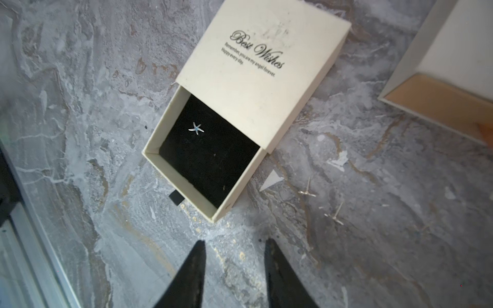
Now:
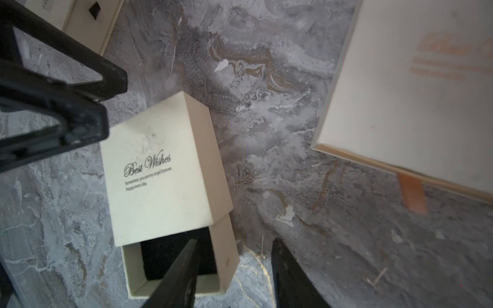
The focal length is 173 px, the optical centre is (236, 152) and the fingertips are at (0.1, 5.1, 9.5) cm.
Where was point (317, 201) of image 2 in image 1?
[374, 150]
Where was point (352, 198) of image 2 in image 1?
[411, 152]
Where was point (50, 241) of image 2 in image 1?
[72, 155]
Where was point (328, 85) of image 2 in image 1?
[409, 41]
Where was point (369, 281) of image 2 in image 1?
[412, 231]
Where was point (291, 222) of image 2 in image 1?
[343, 167]
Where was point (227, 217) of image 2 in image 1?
[274, 153]
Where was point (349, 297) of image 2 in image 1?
[388, 243]
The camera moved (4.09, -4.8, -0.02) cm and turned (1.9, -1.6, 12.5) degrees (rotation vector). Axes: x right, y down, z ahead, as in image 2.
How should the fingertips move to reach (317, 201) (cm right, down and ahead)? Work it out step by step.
Match in image 1: (374, 150)
Lens distortion: small
Without the rotation = (374, 150) rotated by (-1.9, 1.6, -12.5) degrees = (378, 125)
Parallax in y = 125 - 201 = -76 px
Pixels from centre = 125 - 152 = -27 px
Depth = (focal length * move down - pixels from centre * move ahead) / parallax = (173 * (-4.8) - (-27) * (-0.02)) / (-76) = (-830.4 - 0.54) / (-76) = -830.94 / (-76) = 10.9 cm
Right of the camera: about 5.1 cm
Down from the camera: about 2.9 cm
From the fingertips = (right, down, depth) - fingertips = (5.1, 2.9, 10.9) - (0.1, 5.1, 9.5) = (5.0, -2.2, 1.4) cm
Between the fingers? no
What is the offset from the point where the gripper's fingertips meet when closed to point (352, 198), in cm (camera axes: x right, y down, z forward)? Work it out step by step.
Match in image 1: (411, 152)
Lens distortion: small
Without the rotation = (411, 152) rotated by (-1.9, 1.6, -12.5) degrees = (417, 118)
Parallax in y = 118 - 198 = -80 px
Pixels from centre = 118 - 152 = -34 px
Depth = (focal length * move down - pixels from centre * move ahead) / parallax = (173 * (-4.8) - (-34) * (-0.02)) / (-80) = (-830.4 - 0.68) / (-80) = -831.08 / (-80) = 10.4 cm
Right of the camera: about 7.0 cm
Down from the camera: about 2.6 cm
From the fingertips = (right, down, depth) - fingertips = (7.0, 2.6, 10.4) - (0.1, 5.1, 9.5) = (6.9, -2.5, 0.9) cm
Between the fingers? no
